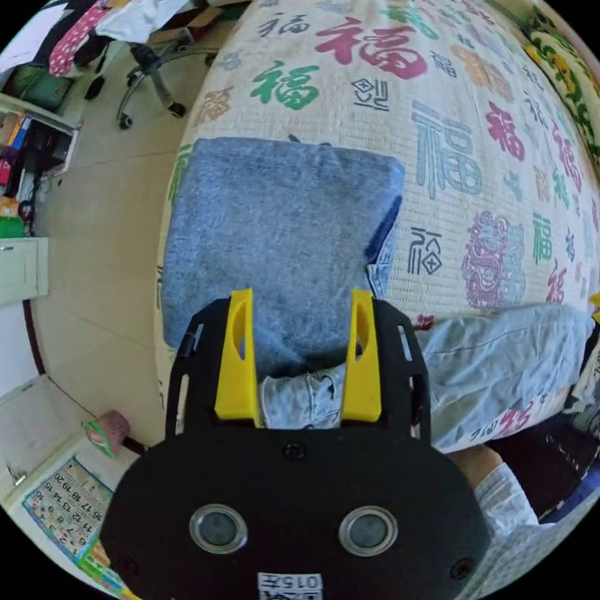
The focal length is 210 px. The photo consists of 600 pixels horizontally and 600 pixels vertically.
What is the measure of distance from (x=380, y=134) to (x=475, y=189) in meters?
0.18

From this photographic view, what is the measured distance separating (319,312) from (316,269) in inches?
1.93

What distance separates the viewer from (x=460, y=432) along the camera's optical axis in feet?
0.93

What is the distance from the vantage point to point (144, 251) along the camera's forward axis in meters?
0.75

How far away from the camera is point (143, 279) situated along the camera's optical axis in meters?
0.78

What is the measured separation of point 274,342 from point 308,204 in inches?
6.33

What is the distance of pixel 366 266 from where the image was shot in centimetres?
22.0

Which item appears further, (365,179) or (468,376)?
(468,376)

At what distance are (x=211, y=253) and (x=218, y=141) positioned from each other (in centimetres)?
13.2

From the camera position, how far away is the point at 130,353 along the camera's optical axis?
859mm

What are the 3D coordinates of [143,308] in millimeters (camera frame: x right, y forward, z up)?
(-713, 812, -51)

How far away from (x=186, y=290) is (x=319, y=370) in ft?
0.62

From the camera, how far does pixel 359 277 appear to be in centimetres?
22.4

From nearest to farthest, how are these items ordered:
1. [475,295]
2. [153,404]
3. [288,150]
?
[288,150] → [475,295] → [153,404]

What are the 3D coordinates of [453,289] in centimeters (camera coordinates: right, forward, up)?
(23.1, 26.8, 1.2)

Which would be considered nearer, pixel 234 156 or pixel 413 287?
pixel 234 156

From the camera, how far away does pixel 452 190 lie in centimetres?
24.0

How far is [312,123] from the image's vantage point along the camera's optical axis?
227 mm

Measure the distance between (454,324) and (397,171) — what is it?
0.23 m

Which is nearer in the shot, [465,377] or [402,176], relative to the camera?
[402,176]

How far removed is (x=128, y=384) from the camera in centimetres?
90.4

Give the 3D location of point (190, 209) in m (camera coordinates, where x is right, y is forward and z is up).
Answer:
(-0.124, 0.205, 0.100)

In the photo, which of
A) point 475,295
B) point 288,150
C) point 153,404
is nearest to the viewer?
point 288,150
